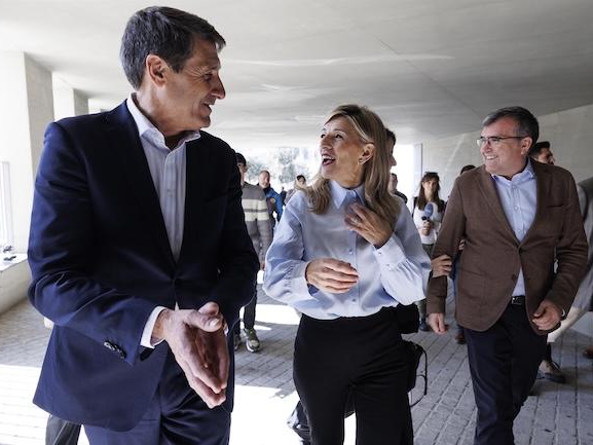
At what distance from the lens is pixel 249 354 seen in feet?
18.6

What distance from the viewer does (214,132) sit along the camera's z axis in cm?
2036

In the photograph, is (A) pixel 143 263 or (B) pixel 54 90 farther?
(B) pixel 54 90

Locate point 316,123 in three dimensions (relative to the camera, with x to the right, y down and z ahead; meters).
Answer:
(0.71, -3.59, 17.48)

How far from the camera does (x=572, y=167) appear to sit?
43.0ft

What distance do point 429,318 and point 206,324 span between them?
7.10 feet

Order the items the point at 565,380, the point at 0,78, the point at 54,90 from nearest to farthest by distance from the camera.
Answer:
the point at 565,380 < the point at 0,78 < the point at 54,90

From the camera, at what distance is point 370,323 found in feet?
7.40

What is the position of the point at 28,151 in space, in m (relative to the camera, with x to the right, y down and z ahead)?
(-4.81, -1.27, 8.51)

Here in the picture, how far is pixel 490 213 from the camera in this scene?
2903 millimetres

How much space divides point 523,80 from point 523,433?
8.08m

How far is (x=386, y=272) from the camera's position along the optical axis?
7.13 feet

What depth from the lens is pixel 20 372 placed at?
4.90m

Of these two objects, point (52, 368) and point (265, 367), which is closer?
point (52, 368)

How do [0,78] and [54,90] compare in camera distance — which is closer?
[0,78]

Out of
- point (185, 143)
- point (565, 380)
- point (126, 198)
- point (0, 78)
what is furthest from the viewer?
point (0, 78)

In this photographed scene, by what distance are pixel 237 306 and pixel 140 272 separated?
0.36 m

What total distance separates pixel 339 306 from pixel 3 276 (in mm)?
6893

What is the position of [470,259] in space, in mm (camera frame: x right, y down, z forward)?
(1082, 231, 3009)

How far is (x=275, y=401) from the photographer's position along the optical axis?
14.3 ft

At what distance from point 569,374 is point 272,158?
41.0m

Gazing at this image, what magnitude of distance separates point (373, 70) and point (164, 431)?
27.6 feet

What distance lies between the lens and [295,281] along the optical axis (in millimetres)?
2149
